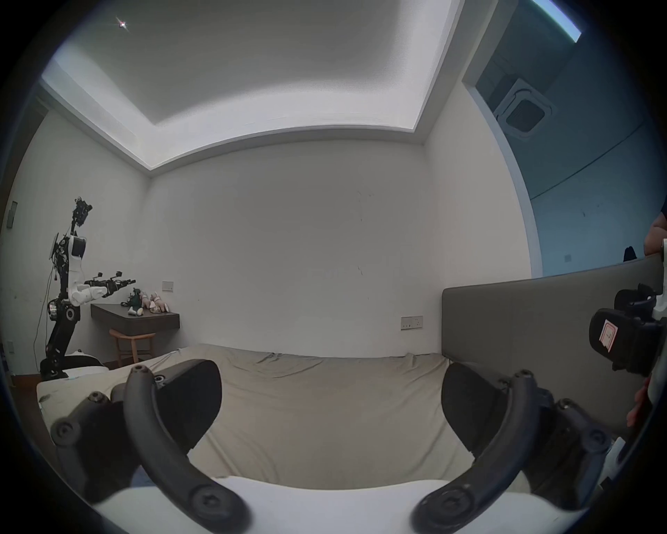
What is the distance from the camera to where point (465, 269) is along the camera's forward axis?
3.722 feet

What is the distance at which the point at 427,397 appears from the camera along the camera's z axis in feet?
2.29

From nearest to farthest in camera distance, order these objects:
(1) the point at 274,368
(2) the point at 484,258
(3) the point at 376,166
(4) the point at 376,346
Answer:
(2) the point at 484,258 < (1) the point at 274,368 < (4) the point at 376,346 < (3) the point at 376,166

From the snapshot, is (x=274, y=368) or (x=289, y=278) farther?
(x=289, y=278)

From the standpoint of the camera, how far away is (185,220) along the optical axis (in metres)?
1.55

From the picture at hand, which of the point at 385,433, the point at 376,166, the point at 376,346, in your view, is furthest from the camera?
the point at 376,166

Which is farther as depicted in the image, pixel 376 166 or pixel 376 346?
pixel 376 166

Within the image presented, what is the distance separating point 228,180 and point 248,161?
27.3 centimetres

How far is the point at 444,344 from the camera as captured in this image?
124.4 cm

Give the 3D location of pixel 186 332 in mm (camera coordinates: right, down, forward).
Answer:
(-1343, 589, 1419)

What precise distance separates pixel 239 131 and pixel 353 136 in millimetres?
1099

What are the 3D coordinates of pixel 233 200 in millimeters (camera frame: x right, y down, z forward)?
(-895, -605, 1558)

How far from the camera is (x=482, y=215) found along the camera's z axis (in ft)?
3.01

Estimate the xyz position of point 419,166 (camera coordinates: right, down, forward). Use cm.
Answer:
(78.0, -92.4, 154.8)

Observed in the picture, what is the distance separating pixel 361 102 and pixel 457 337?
194.7 centimetres

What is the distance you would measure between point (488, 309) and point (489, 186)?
0.67 meters

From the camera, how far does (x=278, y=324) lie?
141.2 cm

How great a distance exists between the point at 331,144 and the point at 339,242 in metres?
0.96

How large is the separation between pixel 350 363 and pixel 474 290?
0.92 meters

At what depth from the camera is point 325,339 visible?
4.559 ft

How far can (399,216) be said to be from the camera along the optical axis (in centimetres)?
148.9

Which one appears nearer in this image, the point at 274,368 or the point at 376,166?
the point at 274,368

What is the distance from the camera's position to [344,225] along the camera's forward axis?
4.897ft
